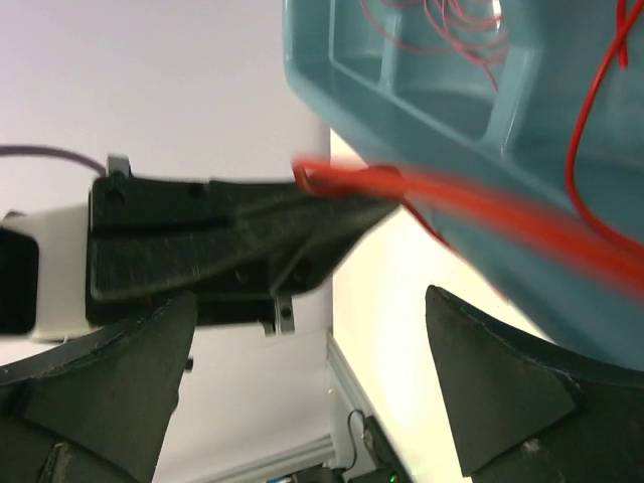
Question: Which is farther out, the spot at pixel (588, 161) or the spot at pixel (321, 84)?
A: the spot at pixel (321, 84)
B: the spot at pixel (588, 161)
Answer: A

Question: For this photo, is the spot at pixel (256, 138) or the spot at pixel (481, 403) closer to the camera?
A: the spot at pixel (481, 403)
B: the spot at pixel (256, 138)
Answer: A

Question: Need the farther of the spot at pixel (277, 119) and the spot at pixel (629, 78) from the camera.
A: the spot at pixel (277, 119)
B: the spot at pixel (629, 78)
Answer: A

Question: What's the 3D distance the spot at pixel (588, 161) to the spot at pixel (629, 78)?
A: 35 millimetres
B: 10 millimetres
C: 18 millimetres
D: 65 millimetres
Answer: A

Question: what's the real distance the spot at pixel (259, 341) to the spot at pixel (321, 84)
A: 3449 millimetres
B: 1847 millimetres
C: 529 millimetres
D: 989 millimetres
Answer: C

